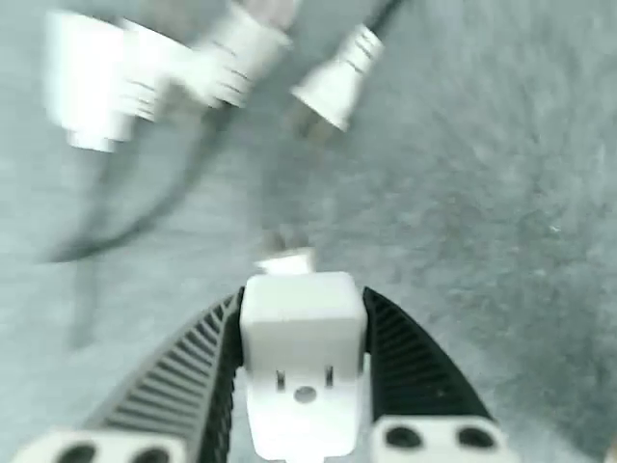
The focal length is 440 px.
**Check whether the white outlet socket at column 304, row 357 lies at a greater depth than the white two-prong plug at column 337, row 88.
A. No B. Yes**
A. No

**Say how far the spot at column 580, row 448 is from the white block at column 92, row 88.
A. 64 mm B. 290 mm C. 136 mm**
B. 290 mm

**distance from camera to the spot at column 387, row 394?
A. 44 mm B. 84 mm C. 23 mm D. 12 mm**
B. 84 mm

**From this vantage point, how far off is the white block at column 92, row 88?
A. 201 mm B. 948 mm C. 337 mm D. 566 mm**
A. 201 mm

**How far is it from the white two-prong plug at column 337, row 88 over to the white outlet socket at column 304, row 357?
A. 207 mm B. 121 mm**
B. 121 mm

**When you look at this picture and think about how far things are from the camera, which would you say is nearer, the spot at column 521, row 111 or the spot at column 278, row 400?
A. the spot at column 278, row 400 B. the spot at column 521, row 111**
A. the spot at column 278, row 400

**Based on this photo, what's the distance between the spot at column 521, row 111 and the spot at column 396, row 153?
A. 24 mm B. 51 mm**
B. 51 mm

